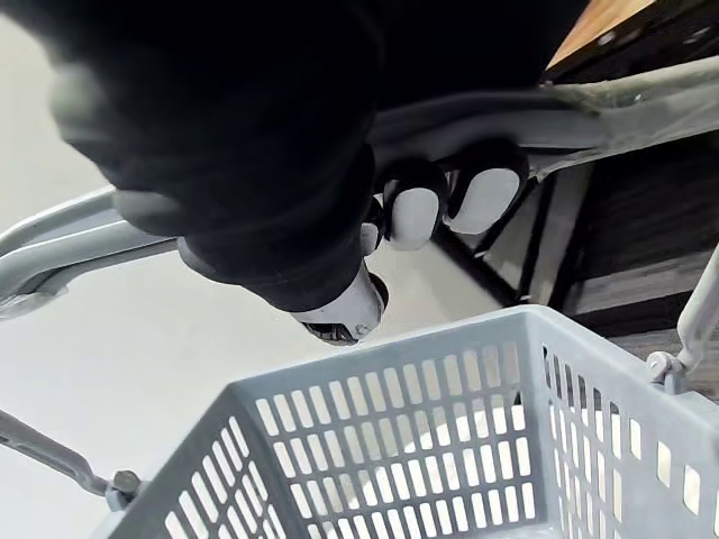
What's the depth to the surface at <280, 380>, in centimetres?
I'd say 27.5 centimetres.
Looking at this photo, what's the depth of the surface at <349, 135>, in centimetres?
Looks like 5.8 centimetres.
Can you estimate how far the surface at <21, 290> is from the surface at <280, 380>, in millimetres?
Around 182 millimetres.
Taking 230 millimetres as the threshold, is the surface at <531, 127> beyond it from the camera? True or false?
false
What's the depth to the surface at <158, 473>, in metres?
It's about 0.194 metres away.
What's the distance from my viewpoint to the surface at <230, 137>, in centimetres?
Somewhere near 4.9 centimetres.
